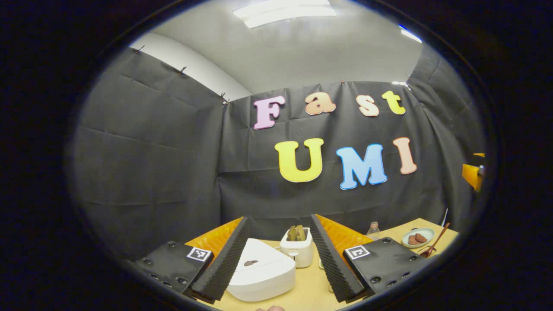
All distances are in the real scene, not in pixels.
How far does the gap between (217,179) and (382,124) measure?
144.6 cm

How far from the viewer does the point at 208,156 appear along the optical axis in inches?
42.83

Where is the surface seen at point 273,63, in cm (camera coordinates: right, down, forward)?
(-9.4, -199.6, 202.6)

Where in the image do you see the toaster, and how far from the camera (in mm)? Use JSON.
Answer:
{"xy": [296, 246], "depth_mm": 445}

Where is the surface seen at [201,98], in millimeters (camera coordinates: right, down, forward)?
(-729, -634, 1055)

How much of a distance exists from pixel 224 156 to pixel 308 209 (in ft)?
2.84

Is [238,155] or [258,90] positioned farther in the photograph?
[258,90]

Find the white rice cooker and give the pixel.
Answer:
[262,271]

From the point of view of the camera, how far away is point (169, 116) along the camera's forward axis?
2.376ft

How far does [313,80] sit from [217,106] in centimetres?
210.2

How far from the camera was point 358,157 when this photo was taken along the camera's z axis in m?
0.83

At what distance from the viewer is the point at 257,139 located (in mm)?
1118

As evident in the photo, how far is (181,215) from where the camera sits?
0.70 metres

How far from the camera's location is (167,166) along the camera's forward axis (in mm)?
696

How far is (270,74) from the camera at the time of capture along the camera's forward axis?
7.854 ft

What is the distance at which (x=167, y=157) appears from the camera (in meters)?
0.70

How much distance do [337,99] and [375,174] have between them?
2.341 ft

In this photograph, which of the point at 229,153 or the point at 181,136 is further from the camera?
the point at 229,153

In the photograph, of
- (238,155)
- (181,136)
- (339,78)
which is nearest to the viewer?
(181,136)
